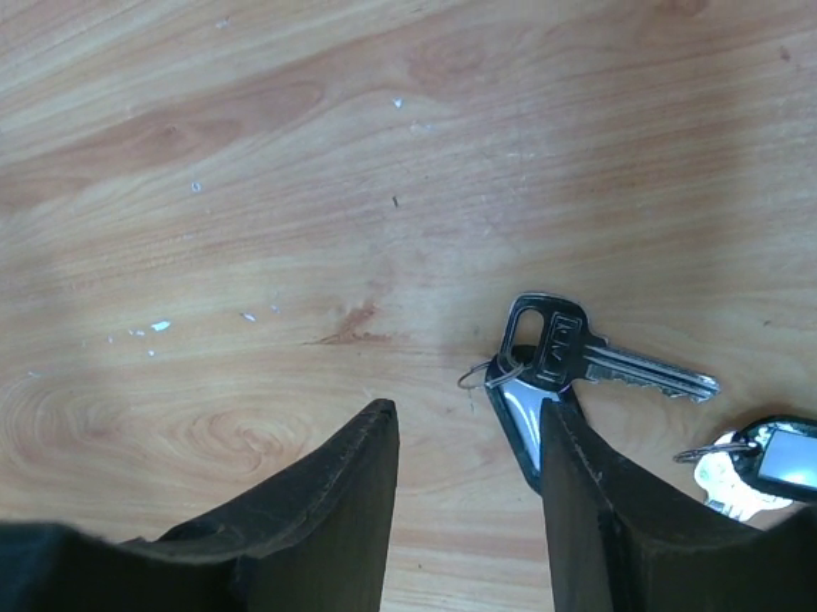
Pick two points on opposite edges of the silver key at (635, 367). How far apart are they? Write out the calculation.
Physical size: about 5.3 cm
Edges: (506, 330), (718, 391)
Apparent size = sqrt((718 - 506)^2 + (391 - 330)^2) = 221 px
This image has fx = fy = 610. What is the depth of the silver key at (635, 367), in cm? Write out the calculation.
Distance from the camera = focal length * physical size / apparent size = 610 * 5.3 / 221 = 14.6 cm
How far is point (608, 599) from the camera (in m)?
0.073
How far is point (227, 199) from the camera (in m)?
0.170
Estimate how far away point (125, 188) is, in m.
0.181
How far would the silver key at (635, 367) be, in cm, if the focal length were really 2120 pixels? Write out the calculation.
Distance from the camera = focal length * physical size / apparent size = 2120 * 5.3 / 221 = 50.8 cm
